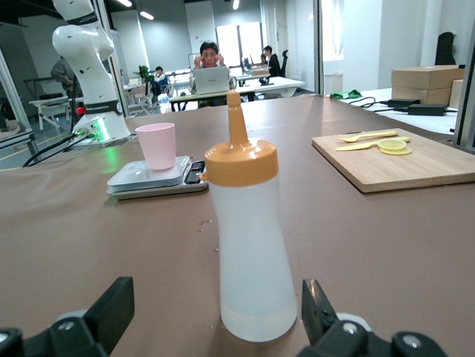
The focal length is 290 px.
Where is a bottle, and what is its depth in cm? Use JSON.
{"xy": [249, 246], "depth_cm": 21.2}
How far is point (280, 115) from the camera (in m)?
1.225
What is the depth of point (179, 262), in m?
0.354
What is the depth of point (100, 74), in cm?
99.1
